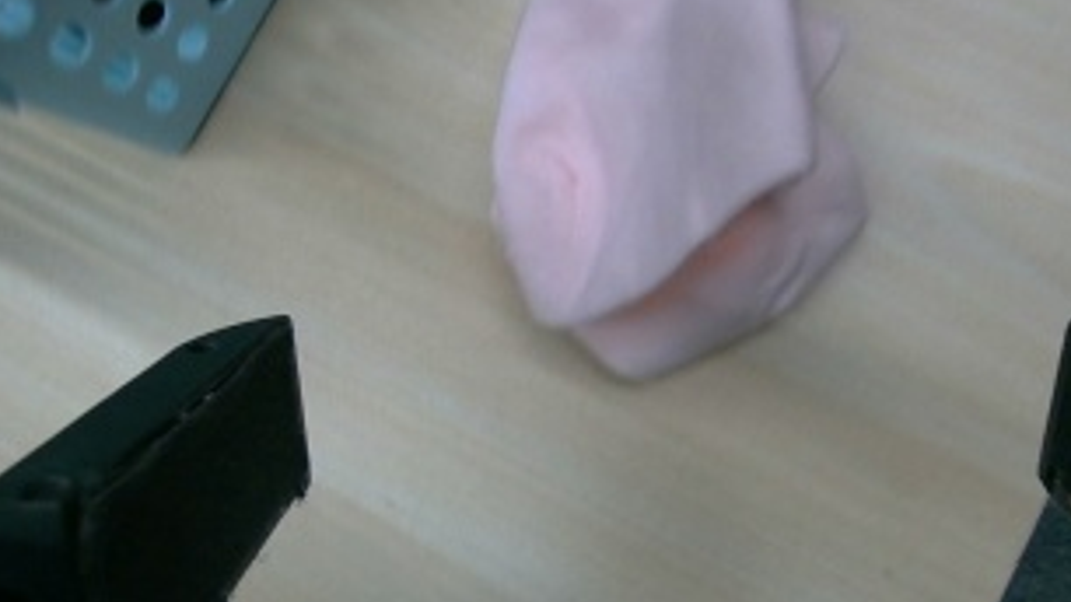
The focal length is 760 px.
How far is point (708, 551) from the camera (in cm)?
19.1
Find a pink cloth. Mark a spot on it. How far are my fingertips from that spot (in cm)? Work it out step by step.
Where the fingertips would meet: pixel (660, 338), depth ≈ 11.2 cm
Pink cloth: pixel (680, 208), depth ≈ 18.0 cm
Forward = object depth − fingertip depth = 18.0 − 11.2 = 6.8 cm
Right of the fingertips ≈ 1.0 cm
Down from the fingertips ≈ -2.7 cm
Distance = √(forward² + right² + down²) = √(6.8² + 1.0² + (-2.7)²) = 7.4 cm
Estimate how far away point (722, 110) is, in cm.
18.2
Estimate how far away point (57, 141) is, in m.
0.214
